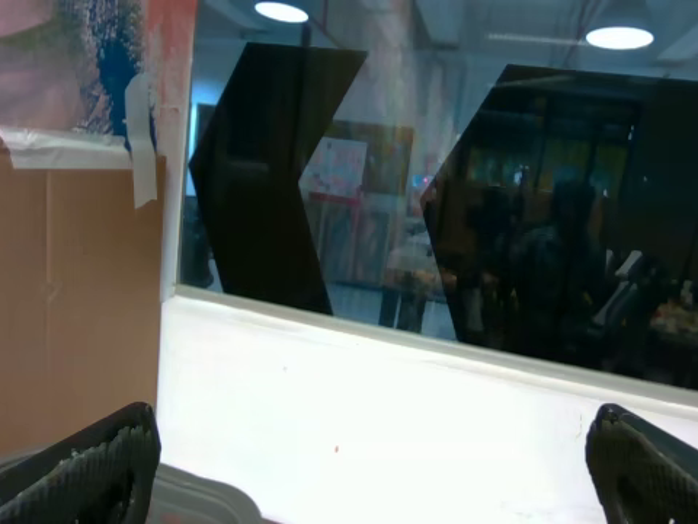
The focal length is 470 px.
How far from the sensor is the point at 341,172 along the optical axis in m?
0.77

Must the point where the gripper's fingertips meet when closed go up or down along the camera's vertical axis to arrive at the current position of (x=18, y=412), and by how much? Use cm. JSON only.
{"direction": "down", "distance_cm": 15.4}

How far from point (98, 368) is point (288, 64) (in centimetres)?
55.6

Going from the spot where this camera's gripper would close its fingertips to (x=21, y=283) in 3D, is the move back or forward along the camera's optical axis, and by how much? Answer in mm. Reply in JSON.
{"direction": "forward", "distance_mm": 482}

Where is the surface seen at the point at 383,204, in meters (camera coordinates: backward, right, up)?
(-0.753, 0.055, 0.091)

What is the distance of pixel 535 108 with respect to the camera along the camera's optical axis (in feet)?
2.20

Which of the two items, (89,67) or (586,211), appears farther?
(586,211)

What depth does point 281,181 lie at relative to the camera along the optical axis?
0.80 m

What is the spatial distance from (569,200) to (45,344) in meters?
0.74

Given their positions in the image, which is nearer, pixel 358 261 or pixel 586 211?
pixel 586 211

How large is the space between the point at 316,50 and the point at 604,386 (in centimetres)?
67.5

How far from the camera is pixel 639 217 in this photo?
64.8 cm

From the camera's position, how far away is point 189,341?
2.773 ft

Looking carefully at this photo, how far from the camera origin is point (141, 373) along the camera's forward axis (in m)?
0.82

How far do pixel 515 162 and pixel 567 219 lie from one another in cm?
11.3

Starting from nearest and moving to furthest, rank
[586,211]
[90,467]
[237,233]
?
[90,467] → [586,211] → [237,233]

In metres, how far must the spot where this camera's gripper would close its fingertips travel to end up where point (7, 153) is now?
0.60

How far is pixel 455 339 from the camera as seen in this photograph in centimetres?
74.6

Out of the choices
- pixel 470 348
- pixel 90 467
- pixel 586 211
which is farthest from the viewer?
pixel 470 348

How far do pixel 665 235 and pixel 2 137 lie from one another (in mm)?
839

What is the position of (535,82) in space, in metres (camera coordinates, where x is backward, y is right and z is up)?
(-0.666, 0.269, 0.258)

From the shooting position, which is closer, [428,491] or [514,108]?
[514,108]

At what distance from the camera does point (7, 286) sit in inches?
22.11

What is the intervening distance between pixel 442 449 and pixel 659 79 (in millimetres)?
622

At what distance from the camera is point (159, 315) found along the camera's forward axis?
83.8 cm

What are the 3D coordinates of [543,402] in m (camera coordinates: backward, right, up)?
(-0.688, 0.289, -0.209)

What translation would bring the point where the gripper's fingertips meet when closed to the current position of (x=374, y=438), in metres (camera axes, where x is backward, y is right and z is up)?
(-0.675, 0.039, -0.255)
